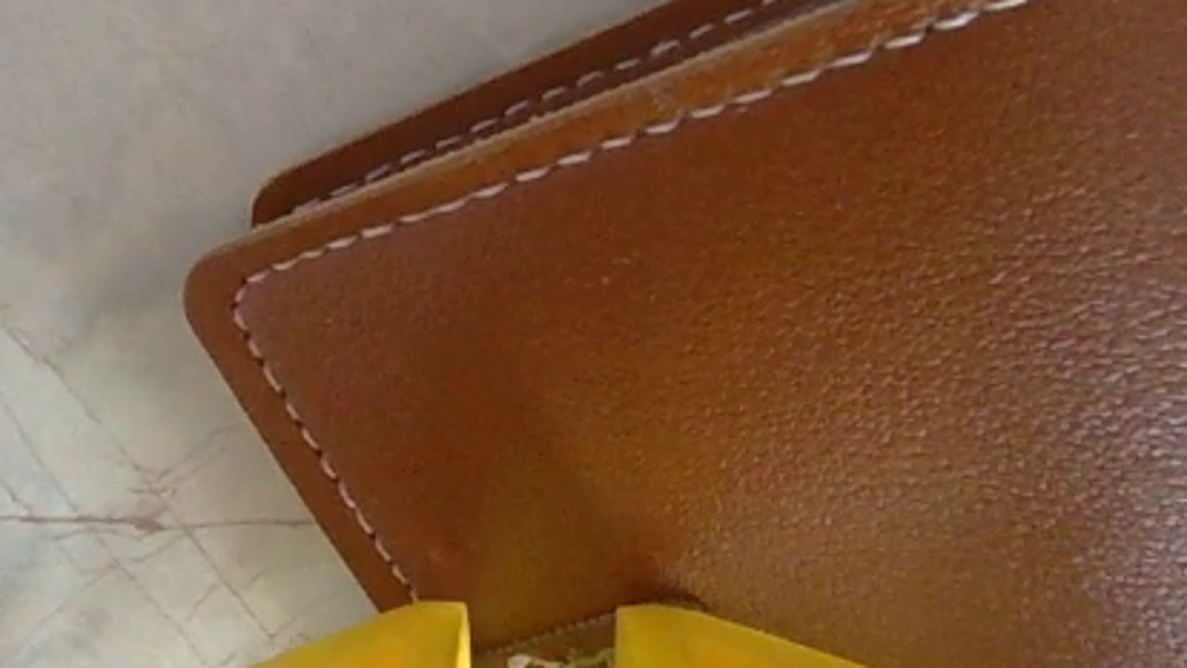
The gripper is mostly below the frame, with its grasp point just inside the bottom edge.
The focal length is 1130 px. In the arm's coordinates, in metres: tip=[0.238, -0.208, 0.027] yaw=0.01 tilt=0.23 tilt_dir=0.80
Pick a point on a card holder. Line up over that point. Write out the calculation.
Card holder: at (838, 290)
Where the gripper would land: (543, 661)
Error right in the image: about 0.018 m
Error up in the image: about 0.035 m
Image right, in the arm's axes = (cos(yaw), sin(yaw)) = (cos(0.01), sin(0.01)) = (1.000, 0.010)
Image up, in the arm's axes = (-sin(yaw), cos(yaw)) = (-0.010, 1.000)
Move = error right * image right + error up * image up = 0.018 * (1.000, 0.010) + 0.035 * (-0.010, 1.000) = (0.018, 0.035) m
Target = tip + move = (0.238, -0.208) + (0.018, 0.035) = (0.256, -0.173) m
Distance to move = sqrt(0.018^2 + 0.035^2) = 0.039 m
Lined up before the move (within 0.02 m)? 0.039 >= 0.02, so no
